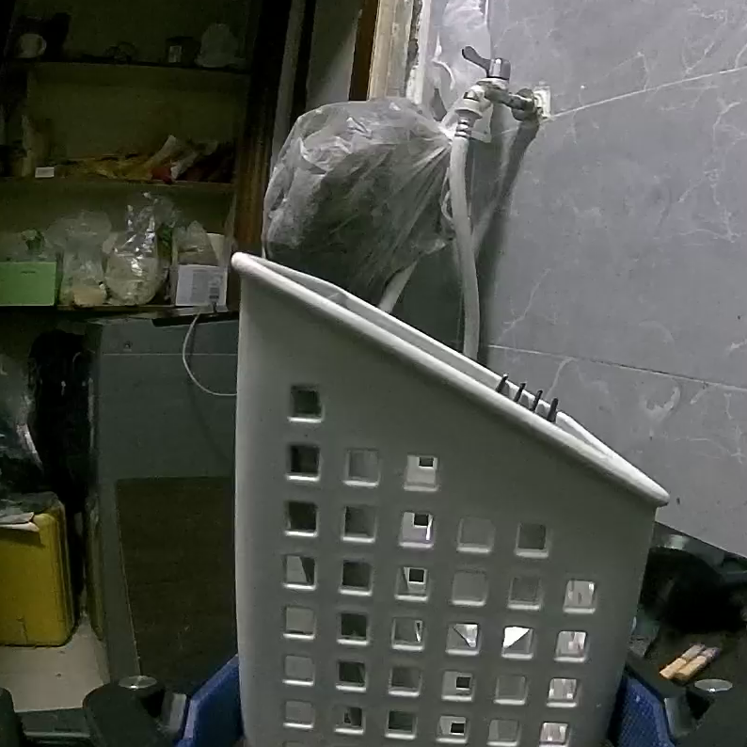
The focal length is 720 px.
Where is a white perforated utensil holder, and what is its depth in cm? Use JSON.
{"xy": [442, 551], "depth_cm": 11.0}
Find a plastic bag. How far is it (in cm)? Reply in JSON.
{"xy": [358, 173], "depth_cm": 71.2}
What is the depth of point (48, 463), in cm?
160.5
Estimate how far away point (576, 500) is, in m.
0.109
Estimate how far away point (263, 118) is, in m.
1.869
